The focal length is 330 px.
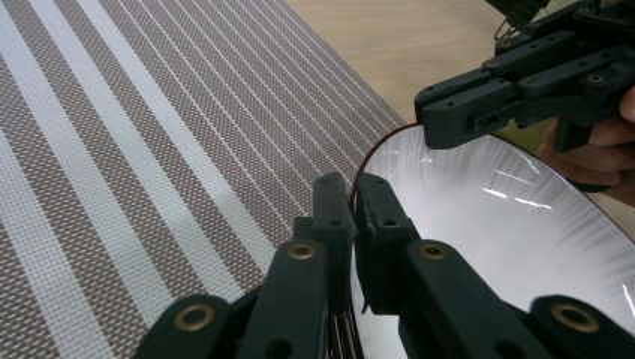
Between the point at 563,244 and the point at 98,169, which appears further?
the point at 563,244

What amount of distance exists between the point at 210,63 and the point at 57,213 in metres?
0.124

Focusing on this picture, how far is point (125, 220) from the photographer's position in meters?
0.129

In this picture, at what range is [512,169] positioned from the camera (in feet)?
0.609

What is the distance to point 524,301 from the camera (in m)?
0.172

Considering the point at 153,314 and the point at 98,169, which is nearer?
the point at 153,314

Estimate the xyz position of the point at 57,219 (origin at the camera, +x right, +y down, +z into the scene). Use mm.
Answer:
(-97, 15, 120)

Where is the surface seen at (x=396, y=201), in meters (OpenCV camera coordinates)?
(0.022, 0.006, 0.088)

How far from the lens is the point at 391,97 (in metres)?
0.265

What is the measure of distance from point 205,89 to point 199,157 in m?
0.052

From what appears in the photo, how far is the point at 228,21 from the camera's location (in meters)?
0.242

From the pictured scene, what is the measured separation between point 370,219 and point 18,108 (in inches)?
6.31

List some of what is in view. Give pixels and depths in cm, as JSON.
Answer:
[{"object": "placemat", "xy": [150, 135], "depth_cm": 15.7}, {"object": "plate", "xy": [508, 225], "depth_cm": 18.9}]

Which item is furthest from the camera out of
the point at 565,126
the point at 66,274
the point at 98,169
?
the point at 565,126

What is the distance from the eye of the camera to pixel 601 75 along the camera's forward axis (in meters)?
0.133

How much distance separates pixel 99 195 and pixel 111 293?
42 mm

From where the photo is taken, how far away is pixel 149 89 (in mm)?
174

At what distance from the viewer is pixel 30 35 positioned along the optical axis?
16.6 cm
